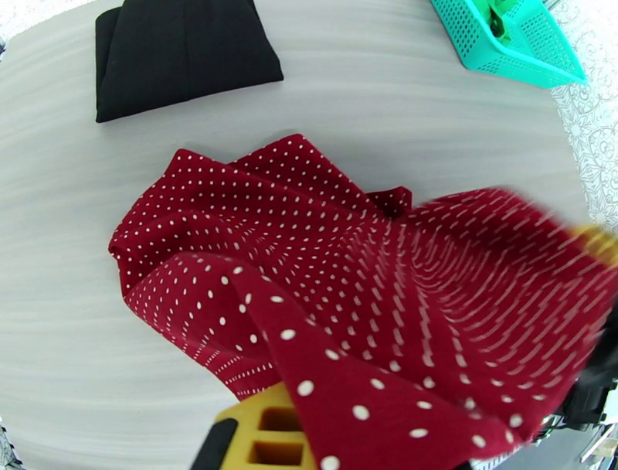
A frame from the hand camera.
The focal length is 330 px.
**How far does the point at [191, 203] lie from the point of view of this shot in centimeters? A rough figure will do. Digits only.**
29

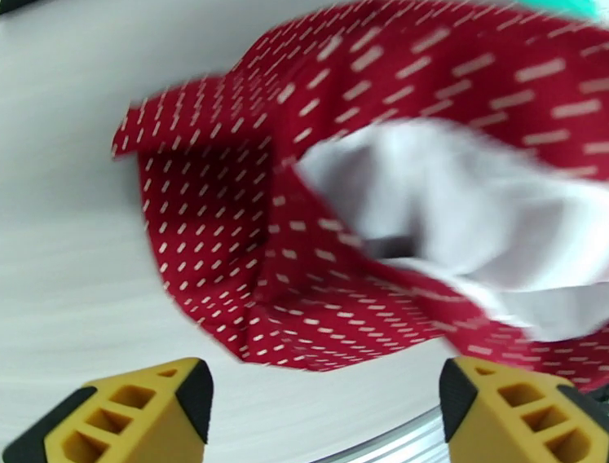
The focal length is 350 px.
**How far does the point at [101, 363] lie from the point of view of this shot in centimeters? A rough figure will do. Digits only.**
20

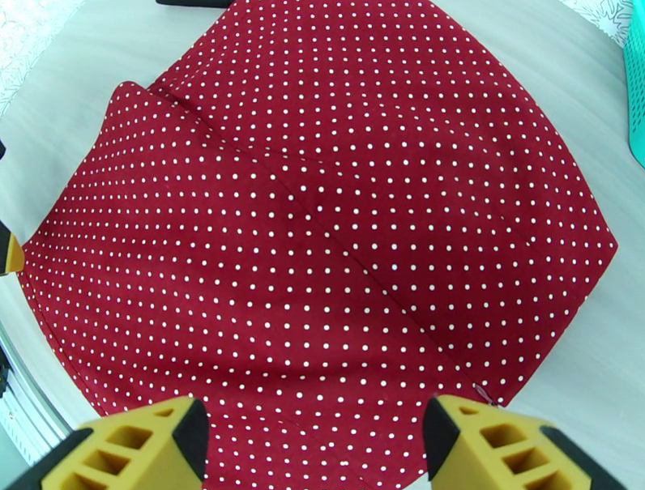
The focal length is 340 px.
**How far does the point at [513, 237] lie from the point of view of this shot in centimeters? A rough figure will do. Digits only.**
21

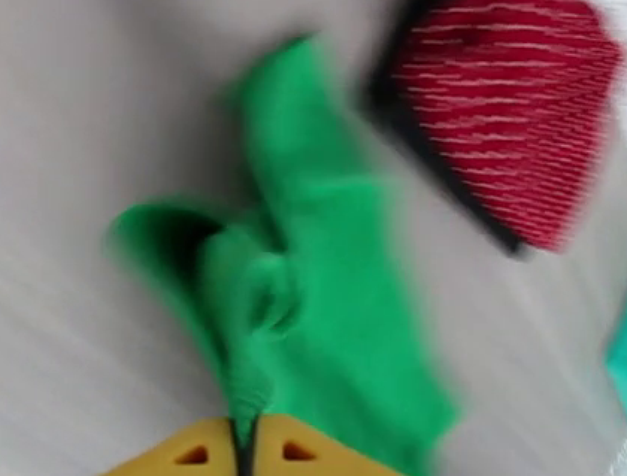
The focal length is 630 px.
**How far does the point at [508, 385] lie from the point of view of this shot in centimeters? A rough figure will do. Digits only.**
59

